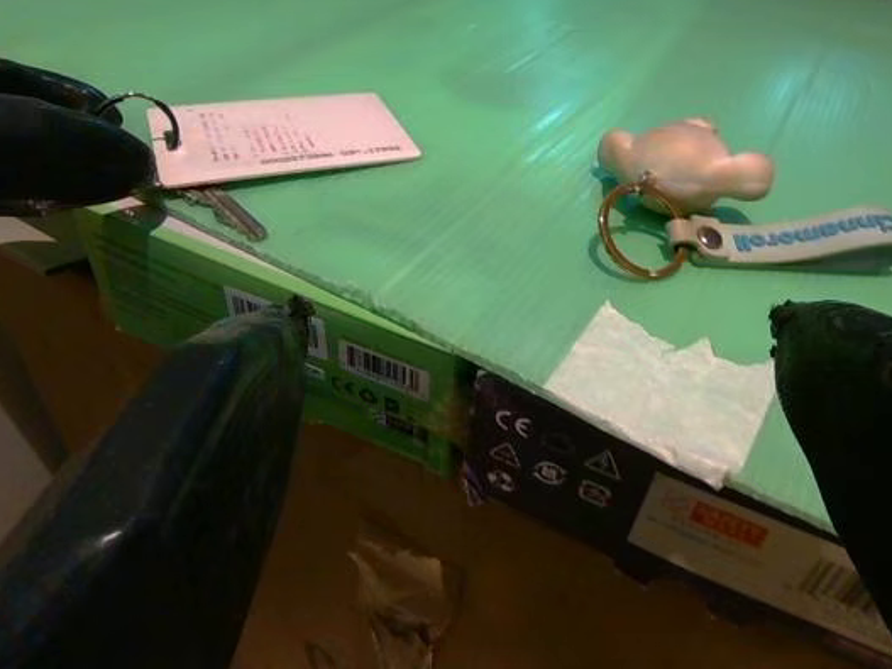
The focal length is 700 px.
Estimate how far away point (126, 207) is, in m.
0.212
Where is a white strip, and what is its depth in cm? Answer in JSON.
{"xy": [688, 405], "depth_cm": 16.6}
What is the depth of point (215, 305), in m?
0.208
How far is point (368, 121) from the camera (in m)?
0.261
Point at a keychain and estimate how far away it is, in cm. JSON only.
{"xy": [676, 165], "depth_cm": 20.9}
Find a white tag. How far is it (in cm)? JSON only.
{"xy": [269, 136], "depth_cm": 24.0}
